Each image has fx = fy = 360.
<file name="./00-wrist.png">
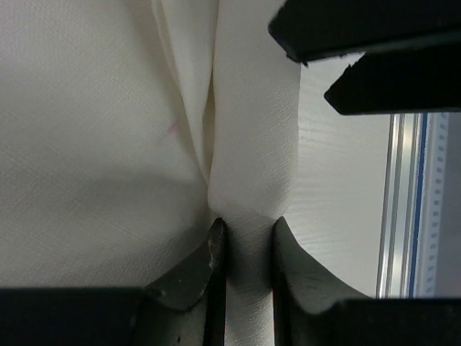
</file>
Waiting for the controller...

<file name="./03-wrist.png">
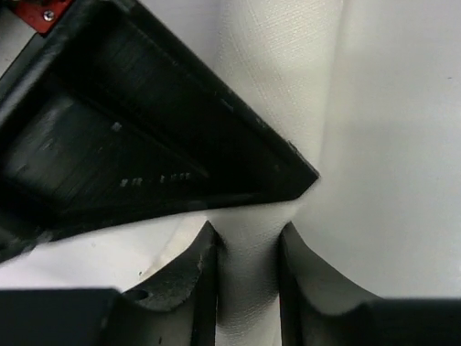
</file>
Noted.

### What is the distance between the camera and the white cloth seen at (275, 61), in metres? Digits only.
0.127

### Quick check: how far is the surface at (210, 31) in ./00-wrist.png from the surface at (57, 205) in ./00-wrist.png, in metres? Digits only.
0.086

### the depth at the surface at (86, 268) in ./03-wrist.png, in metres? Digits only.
0.225

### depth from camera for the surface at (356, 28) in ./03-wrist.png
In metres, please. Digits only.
0.128

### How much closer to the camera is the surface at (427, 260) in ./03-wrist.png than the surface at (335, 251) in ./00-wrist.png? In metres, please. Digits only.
0.102

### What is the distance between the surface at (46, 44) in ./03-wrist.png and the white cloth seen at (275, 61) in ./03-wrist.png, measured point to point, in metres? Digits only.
0.073

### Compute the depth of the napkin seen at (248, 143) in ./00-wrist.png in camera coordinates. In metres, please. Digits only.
0.135

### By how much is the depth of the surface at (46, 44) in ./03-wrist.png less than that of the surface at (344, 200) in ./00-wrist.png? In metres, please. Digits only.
0.147

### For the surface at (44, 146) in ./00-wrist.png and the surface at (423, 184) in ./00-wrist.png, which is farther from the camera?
surface at (423, 184) in ./00-wrist.png

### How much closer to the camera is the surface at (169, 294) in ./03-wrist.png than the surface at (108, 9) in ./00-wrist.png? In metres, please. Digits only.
0.043

